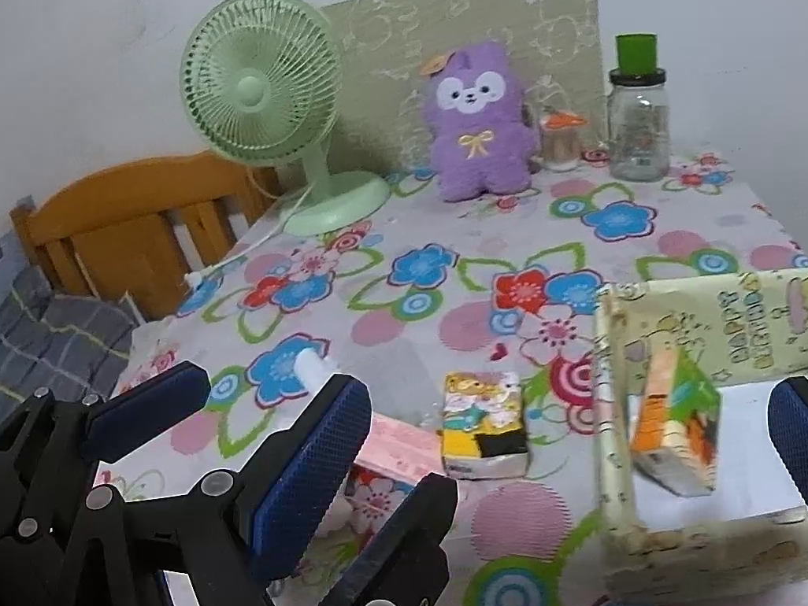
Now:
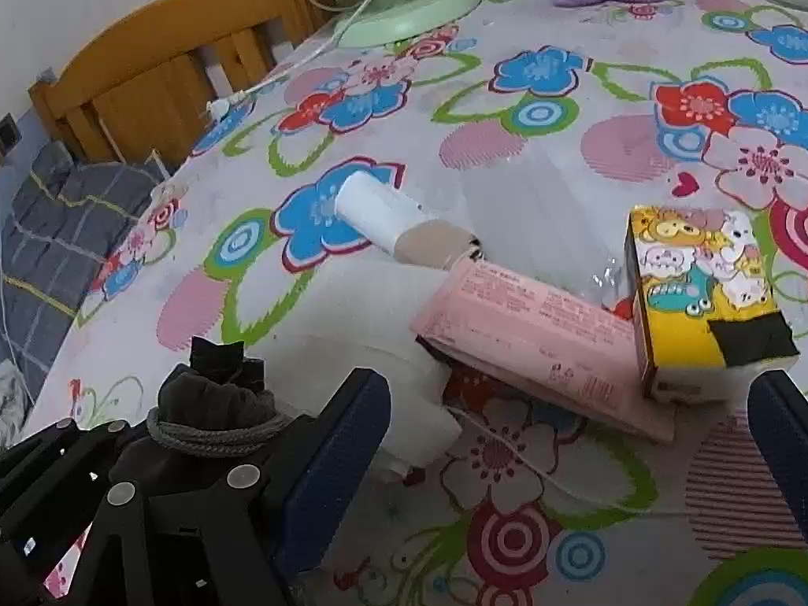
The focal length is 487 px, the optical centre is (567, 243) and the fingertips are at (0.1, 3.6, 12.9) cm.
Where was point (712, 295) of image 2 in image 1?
[481, 421]
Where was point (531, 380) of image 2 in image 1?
[387, 469]
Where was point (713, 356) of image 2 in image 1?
[474, 452]
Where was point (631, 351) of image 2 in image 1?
[441, 452]
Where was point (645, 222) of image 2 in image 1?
[452, 381]
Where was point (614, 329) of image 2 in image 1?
[433, 441]
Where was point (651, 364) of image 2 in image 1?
[443, 457]
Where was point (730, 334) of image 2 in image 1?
[487, 441]
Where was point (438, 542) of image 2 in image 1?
[344, 550]
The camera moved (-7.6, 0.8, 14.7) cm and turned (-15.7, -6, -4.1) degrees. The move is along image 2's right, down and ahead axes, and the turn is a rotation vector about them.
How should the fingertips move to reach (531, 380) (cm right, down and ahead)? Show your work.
Same point in image 1: (387, 469)
Lens distortion: too large to triangulate
Depth by eye: about 15.2 cm
Right of the camera = (x - centre x) * depth / focal length = (531 - 567) * 15.2 / 487 = -1.1 cm
Down from the camera = (y - centre y) * depth / focal length = (380 - 243) * 15.2 / 487 = 4.3 cm
Offset = (right, down, depth) - fingertips = (-1.1, 4.3, 15.2) - (0.1, 3.6, 12.9) = (-1.2, 0.7, 2.3) cm
Would the fingertips close on that exact spot? no
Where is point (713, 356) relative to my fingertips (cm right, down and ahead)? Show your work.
Same point in image 1: (474, 452)
Lens distortion: too large to triangulate
Depth by eye: about 14.2 cm
Right of the camera: about 4.5 cm
Down from the camera: about 3.5 cm
Offset = (right, down, depth) - fingertips = (4.5, 3.5, 14.2) - (0.1, 3.6, 12.9) = (4.4, -0.1, 1.3) cm
Would the fingertips close on that exact spot? maybe
